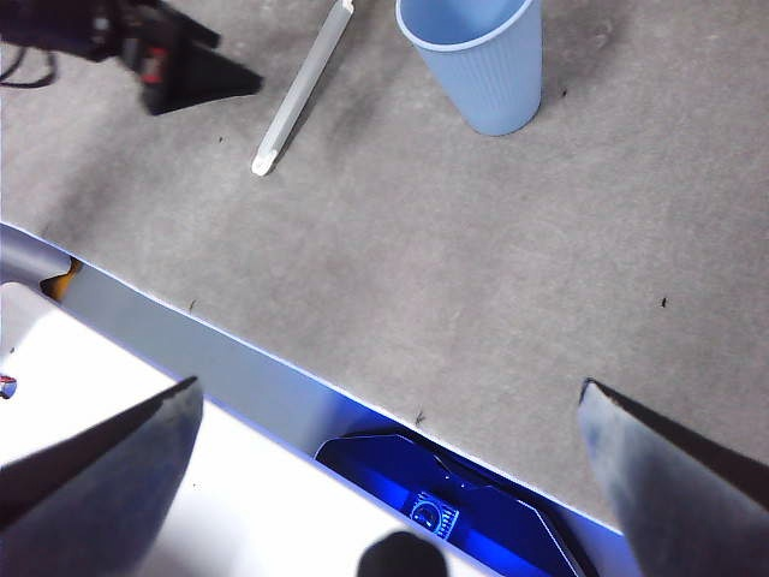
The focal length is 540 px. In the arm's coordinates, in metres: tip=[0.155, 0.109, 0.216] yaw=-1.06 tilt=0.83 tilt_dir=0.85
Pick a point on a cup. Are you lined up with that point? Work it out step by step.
Cup: pixel (478, 45)
Going straight down, the gripper lands at: (510, 465)
Error right in the picture ~ 0.013 m, ignoring height (the point only appears left of the landing spot because of the viewpoint)
Error up in the picture ~ 0.205 m
Picture right, in the arm's axes = (cos(yaw), sin(yaw)) = (cos(-1.06), sin(-1.06)) = (0.489, -0.872)
Picture up, in the arm's axes = (-sin(yaw), cos(yaw)) = (0.872, 0.489)
Move = error right * picture right + error up * picture up = 0.013 * (0.489, -0.872) + 0.205 * (0.872, 0.489) = (0.185, 0.089) m
Goal = tip + move = (0.155, 0.109) + (0.185, 0.089) = (0.340, 0.198) m
Distance to move = sqrt(0.185**2 + 0.089**2) = 0.205 m
Lined up (within 0.02 m)? 0.205 >= 0.02, so no
